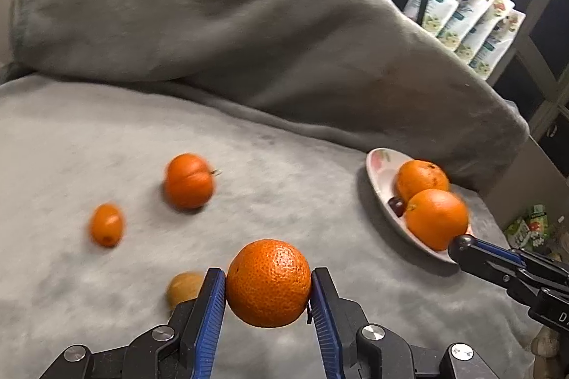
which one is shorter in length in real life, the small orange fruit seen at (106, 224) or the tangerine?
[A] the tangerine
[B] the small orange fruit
B

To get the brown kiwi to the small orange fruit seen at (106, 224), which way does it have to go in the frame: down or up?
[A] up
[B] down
A

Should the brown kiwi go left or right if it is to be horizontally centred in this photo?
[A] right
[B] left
A

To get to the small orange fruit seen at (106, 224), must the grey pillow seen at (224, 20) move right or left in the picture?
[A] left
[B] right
A

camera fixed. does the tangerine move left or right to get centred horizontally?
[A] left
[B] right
B

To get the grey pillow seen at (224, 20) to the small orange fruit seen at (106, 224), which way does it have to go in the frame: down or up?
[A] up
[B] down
B

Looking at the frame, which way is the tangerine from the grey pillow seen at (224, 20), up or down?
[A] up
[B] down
B

